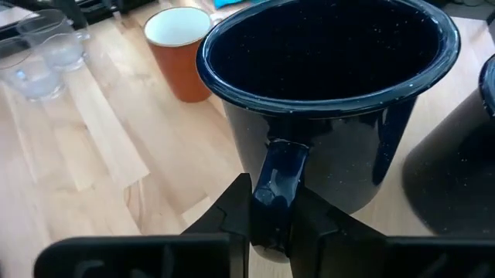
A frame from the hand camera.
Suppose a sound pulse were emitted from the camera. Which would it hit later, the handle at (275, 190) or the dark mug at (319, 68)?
The dark mug
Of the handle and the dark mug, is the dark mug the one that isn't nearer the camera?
Yes
